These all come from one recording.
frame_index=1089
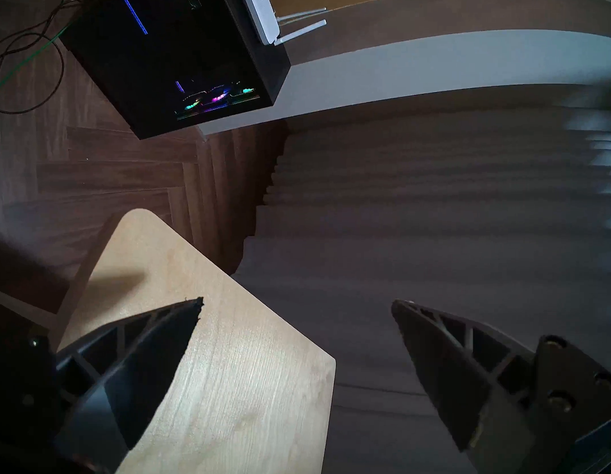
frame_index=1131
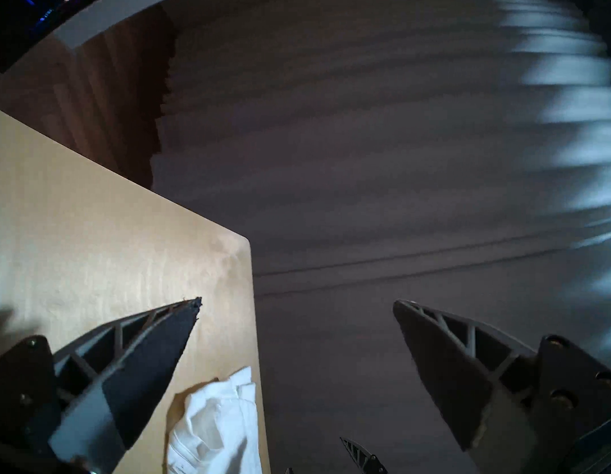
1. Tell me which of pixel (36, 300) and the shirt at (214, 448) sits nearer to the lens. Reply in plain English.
Should be pixel (36, 300).
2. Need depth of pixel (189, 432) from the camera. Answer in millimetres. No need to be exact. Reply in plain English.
Pixel (189, 432) sits about 312 millimetres away.
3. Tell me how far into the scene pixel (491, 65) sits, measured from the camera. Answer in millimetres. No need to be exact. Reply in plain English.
Depth: 1141 millimetres.
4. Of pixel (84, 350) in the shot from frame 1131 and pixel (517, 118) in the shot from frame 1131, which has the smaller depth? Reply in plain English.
Pixel (84, 350) in the shot from frame 1131, I think.
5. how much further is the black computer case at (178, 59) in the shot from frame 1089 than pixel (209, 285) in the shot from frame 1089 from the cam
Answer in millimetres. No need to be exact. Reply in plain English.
by 434 millimetres
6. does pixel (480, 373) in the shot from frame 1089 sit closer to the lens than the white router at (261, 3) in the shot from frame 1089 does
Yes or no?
Yes
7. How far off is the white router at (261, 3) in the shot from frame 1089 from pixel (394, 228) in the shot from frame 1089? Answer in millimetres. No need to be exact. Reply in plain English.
Just about 1103 millimetres.
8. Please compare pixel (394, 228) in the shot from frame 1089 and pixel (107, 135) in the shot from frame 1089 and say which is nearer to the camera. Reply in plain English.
Pixel (107, 135) in the shot from frame 1089 is closer to the camera.
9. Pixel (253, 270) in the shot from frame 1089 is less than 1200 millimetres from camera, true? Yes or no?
No
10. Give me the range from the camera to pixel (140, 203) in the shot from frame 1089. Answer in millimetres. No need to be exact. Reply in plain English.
Around 961 millimetres.
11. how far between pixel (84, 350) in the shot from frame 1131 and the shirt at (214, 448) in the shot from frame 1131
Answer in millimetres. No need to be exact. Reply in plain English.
About 395 millimetres.
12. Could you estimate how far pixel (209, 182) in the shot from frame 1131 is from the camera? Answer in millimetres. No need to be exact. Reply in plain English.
Around 1271 millimetres.
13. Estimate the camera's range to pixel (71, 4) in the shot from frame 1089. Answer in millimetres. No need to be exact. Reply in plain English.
It's 570 millimetres away.
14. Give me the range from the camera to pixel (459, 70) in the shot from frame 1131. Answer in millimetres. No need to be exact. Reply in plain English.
Estimated at 1162 millimetres.
